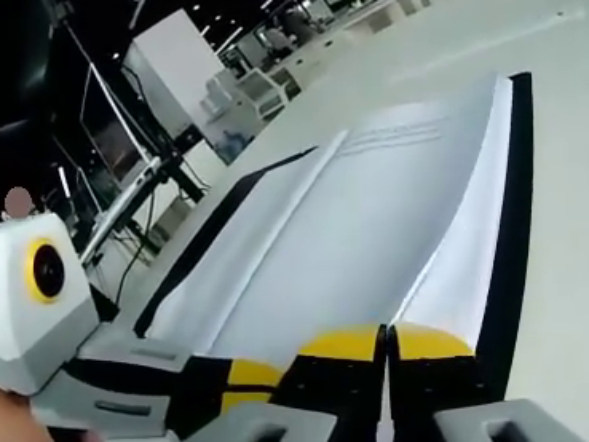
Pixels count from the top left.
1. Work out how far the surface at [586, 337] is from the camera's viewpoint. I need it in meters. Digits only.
0.081
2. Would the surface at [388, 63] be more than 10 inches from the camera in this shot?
yep
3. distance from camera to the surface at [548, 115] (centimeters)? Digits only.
16.7
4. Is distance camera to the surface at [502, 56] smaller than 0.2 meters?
nope
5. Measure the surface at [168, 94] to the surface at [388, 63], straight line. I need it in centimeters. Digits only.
442.1
